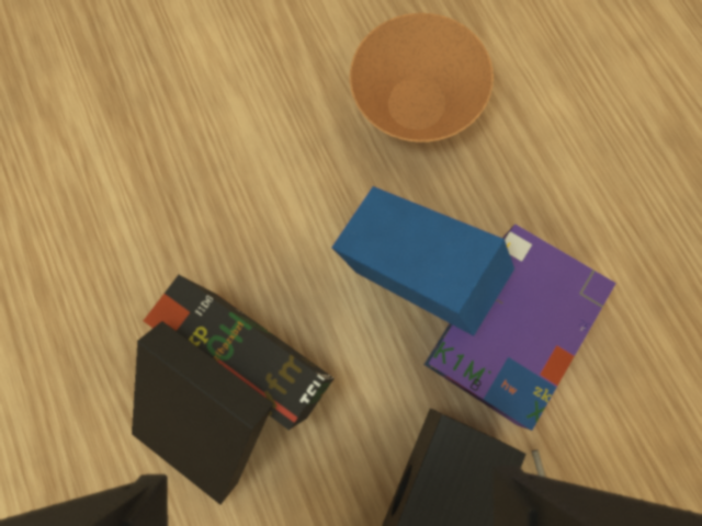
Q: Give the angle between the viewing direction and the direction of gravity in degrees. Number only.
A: 12
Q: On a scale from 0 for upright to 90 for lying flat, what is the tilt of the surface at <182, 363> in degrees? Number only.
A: 52
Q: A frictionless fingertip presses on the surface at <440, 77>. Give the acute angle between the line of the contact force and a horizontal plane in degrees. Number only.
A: 39
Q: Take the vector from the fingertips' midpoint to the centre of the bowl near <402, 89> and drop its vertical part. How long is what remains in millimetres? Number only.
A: 228
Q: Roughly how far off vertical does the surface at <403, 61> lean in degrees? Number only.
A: 38
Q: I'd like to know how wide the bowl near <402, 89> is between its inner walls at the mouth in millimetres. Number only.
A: 89
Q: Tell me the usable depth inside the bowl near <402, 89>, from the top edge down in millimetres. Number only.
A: 35
